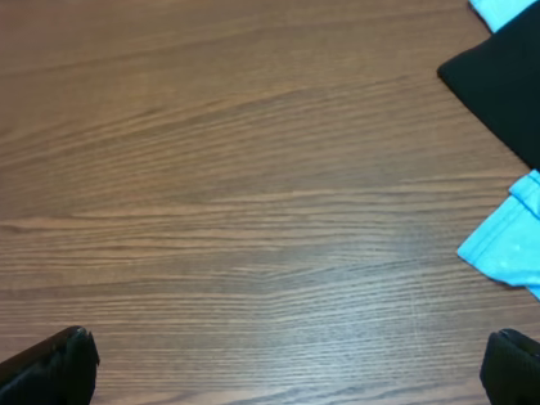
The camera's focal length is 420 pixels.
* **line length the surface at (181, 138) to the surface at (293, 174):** 128 millimeters
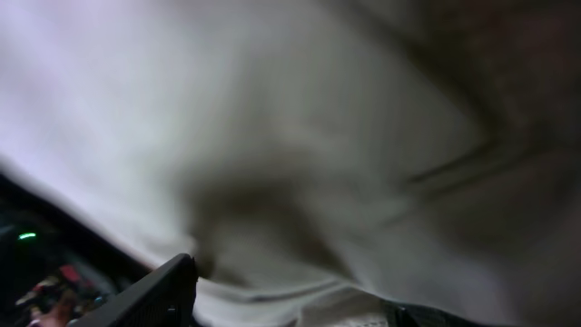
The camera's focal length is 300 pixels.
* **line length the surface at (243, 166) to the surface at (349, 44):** 49 millimeters
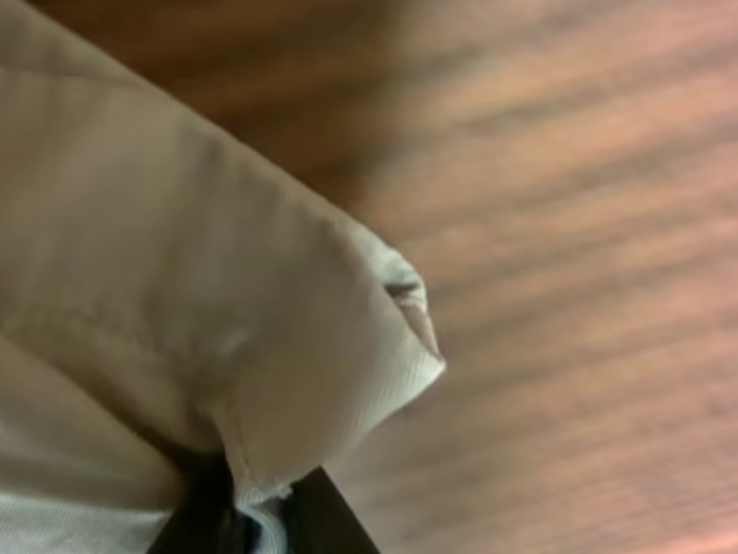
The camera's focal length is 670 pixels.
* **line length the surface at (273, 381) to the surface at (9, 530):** 44 millimeters
